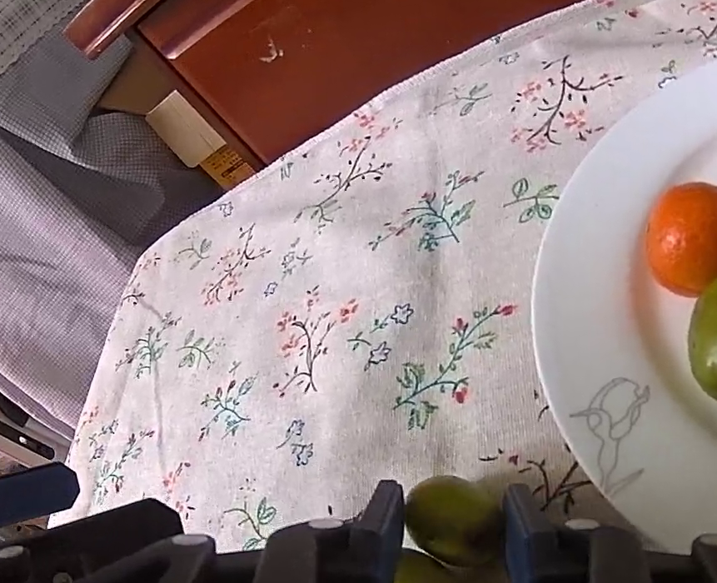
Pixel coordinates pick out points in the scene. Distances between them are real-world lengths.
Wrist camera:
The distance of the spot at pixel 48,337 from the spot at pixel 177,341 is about 346mm.
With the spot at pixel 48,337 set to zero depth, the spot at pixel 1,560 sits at -501mm.
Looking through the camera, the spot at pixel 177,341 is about 354mm away.
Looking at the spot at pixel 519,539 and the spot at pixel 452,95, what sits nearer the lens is the spot at pixel 519,539.
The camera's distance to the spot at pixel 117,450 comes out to 325mm.
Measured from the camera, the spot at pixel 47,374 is 625mm away.
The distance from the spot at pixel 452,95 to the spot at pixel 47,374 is 539mm.
